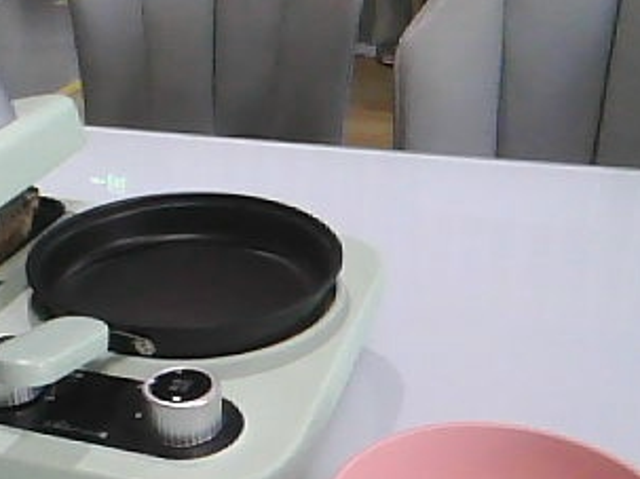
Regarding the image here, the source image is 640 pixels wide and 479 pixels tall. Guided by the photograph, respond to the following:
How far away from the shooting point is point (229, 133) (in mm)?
1858

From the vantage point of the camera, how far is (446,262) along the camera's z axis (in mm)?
718

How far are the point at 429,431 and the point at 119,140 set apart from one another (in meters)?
0.581

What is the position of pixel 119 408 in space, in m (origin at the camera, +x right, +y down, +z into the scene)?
(-0.084, 0.071, 0.430)

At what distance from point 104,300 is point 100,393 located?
0.321 feet

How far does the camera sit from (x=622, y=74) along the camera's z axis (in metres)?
1.297

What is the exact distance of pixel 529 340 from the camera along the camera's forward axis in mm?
619

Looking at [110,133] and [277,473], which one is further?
[110,133]

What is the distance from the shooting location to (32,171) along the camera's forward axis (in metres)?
0.557

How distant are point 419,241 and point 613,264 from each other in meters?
0.129

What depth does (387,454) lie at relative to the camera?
1.371ft

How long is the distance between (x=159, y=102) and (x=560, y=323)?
4.192 ft

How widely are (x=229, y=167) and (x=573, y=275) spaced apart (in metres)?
0.311

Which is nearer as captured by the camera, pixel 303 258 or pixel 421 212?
pixel 303 258

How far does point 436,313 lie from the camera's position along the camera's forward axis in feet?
2.132

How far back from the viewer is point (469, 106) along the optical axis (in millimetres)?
1295

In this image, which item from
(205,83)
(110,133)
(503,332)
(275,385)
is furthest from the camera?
(205,83)

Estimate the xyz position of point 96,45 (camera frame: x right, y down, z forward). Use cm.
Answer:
(-36.8, -31.9, 170.1)

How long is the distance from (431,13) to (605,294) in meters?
0.663

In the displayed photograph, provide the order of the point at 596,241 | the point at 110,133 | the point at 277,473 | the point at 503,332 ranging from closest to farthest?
the point at 277,473
the point at 503,332
the point at 596,241
the point at 110,133

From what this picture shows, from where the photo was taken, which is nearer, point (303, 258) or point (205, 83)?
point (303, 258)

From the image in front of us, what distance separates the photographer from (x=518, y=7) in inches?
51.06

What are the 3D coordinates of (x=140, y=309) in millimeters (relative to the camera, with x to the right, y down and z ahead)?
(-91, 35, 520)
